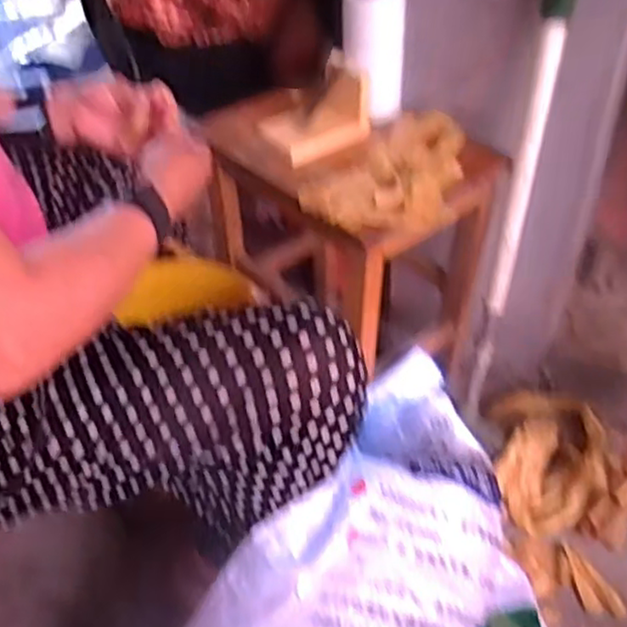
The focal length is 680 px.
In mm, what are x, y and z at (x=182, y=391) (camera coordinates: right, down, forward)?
(-105, 61, 533)

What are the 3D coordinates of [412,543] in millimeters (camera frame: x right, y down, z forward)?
(101, 240, 727)

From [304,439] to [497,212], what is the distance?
41.6cm

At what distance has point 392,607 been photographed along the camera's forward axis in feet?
2.307

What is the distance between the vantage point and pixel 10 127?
663 mm

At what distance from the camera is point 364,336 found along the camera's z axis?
2.629 feet

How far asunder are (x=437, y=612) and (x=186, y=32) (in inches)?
38.52

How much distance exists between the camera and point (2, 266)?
413mm

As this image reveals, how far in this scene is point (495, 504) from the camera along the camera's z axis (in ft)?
2.660

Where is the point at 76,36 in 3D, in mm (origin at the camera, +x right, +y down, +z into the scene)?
(-765, -894, 2127)

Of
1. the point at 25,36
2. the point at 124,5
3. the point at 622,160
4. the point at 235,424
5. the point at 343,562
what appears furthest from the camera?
the point at 25,36

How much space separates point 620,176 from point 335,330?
71.1 centimetres

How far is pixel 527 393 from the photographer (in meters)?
1.070

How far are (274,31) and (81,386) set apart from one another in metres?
0.889

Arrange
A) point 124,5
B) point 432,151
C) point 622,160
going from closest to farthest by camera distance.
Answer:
point 432,151 < point 622,160 < point 124,5

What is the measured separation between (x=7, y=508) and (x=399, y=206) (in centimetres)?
47.6

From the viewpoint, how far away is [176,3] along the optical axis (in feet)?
3.752

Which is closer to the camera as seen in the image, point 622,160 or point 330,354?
point 330,354

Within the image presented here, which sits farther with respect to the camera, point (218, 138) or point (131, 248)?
point (218, 138)

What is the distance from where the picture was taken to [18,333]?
42.2 cm

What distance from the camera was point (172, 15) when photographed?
45.53 inches

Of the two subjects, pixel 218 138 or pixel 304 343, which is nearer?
pixel 304 343

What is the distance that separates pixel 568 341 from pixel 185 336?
25.73 inches
